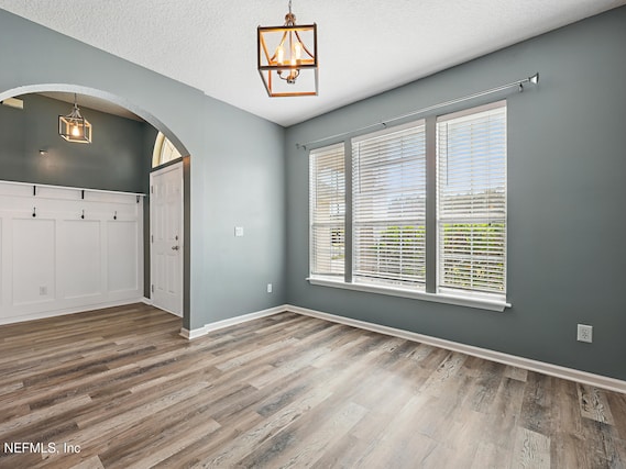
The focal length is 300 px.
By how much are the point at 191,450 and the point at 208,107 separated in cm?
334

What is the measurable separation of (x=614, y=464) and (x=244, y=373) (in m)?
2.23

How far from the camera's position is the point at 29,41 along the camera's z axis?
2.24 metres

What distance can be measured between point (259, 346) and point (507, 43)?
355cm

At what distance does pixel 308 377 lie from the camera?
2.34 m

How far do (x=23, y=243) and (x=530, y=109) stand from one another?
5897 mm

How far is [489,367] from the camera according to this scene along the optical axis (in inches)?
97.7

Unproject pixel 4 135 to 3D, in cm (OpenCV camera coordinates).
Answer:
(-392, -126, 376)

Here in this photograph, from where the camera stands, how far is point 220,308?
3.62 meters

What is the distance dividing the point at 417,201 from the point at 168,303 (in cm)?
369

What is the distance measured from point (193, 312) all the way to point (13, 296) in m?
2.53

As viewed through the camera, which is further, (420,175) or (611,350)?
(420,175)

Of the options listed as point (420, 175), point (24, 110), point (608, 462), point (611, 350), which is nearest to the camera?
point (608, 462)

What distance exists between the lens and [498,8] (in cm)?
212

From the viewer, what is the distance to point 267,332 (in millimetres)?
3403

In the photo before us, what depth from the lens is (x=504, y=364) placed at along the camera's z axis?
2.53m

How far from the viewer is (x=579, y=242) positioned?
88.4 inches

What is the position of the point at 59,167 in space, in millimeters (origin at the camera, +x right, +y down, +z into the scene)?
(-3580, -949, 4176)

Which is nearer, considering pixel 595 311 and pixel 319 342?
pixel 595 311

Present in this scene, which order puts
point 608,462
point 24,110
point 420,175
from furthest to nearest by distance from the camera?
point 24,110 > point 420,175 > point 608,462

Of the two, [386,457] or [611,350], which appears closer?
[386,457]

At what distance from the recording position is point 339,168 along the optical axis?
385cm

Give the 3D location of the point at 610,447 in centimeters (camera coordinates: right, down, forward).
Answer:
(156, 112, 156)
